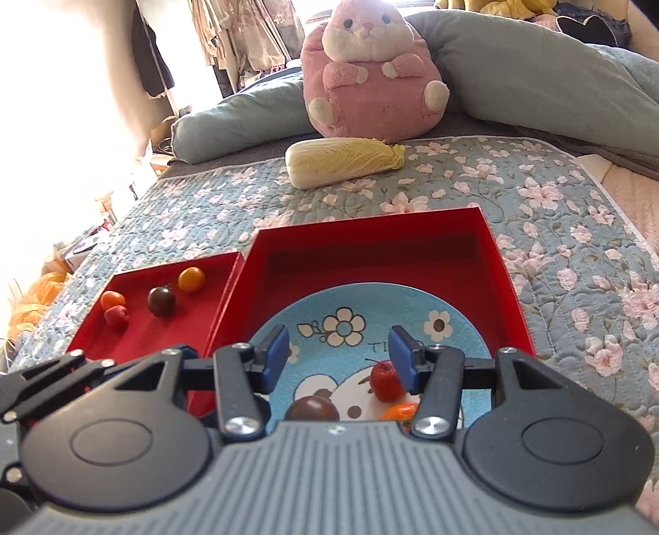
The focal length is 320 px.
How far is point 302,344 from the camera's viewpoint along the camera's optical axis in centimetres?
29.0

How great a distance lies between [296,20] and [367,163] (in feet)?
6.955

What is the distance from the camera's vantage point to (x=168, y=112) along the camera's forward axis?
6.828 ft

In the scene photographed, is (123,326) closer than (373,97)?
Yes

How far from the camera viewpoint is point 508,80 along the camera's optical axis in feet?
1.699

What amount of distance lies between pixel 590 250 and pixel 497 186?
0.177m

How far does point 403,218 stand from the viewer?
1.030 feet

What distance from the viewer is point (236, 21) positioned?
1806mm

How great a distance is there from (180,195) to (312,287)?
0.512 metres

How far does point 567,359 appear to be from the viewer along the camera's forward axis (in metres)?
0.210

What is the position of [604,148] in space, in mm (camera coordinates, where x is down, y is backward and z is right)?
(-228, -425, 538)

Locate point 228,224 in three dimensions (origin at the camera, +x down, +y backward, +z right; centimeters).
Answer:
(-7.1, -52.5, -17.0)

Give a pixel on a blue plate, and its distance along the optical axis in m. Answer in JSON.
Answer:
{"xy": [420, 303], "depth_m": 0.272}

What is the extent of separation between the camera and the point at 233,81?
1.995m

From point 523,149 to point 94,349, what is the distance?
0.773 metres

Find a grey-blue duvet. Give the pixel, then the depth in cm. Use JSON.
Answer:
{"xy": [551, 68], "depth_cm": 44.7}

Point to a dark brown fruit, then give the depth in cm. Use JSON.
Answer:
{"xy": [312, 408], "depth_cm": 20.2}

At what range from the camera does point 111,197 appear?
1347mm

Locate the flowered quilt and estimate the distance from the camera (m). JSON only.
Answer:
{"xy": [572, 256], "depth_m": 0.287}

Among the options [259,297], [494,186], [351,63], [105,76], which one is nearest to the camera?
[259,297]

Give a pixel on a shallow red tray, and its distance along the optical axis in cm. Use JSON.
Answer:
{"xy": [158, 329], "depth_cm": 36.0}

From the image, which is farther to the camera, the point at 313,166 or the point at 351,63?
the point at 351,63

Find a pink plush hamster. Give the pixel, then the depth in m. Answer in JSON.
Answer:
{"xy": [372, 68], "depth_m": 0.559}
